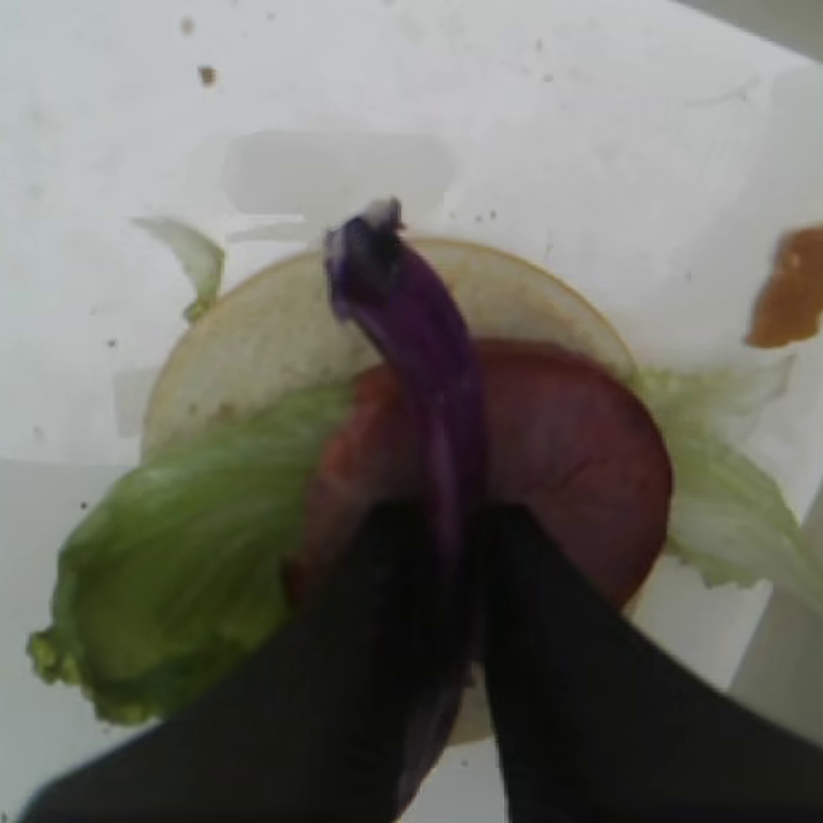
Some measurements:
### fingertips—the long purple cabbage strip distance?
It's 4.2 cm.

